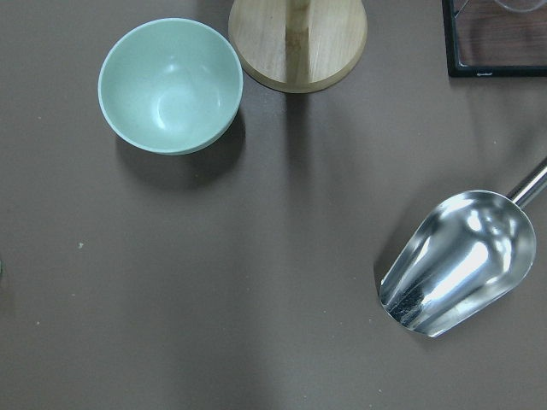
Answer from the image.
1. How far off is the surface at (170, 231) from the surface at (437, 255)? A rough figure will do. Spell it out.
twenty-six centimetres
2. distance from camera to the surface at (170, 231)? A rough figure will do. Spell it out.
forty centimetres
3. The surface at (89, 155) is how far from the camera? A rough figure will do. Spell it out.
forty-one centimetres
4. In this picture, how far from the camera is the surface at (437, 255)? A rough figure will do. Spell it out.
thirty-seven centimetres
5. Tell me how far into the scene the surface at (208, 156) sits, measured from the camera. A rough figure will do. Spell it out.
forty-one centimetres
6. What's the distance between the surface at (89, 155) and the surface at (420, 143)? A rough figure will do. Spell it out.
thirty-five centimetres
